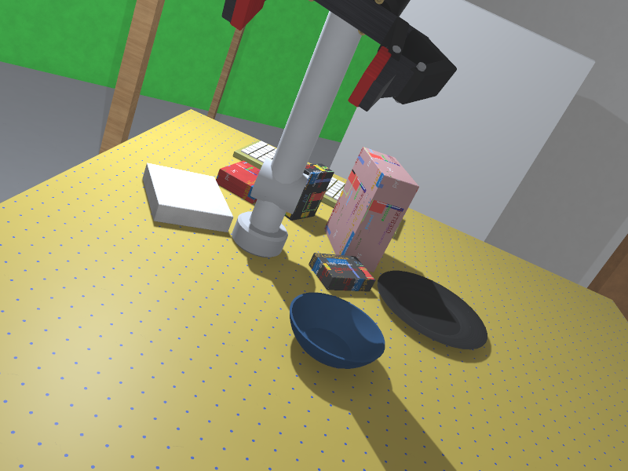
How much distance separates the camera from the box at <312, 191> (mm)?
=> approx. 935 millimeters
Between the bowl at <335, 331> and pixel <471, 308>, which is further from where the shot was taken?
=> pixel <471, 308>
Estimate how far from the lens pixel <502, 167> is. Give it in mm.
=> approx. 2103 millimeters
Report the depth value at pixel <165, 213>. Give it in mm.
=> approx. 758 millimeters
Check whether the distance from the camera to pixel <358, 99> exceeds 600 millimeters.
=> nope
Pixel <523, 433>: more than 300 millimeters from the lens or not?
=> yep
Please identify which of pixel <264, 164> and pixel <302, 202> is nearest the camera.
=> pixel <264, 164>
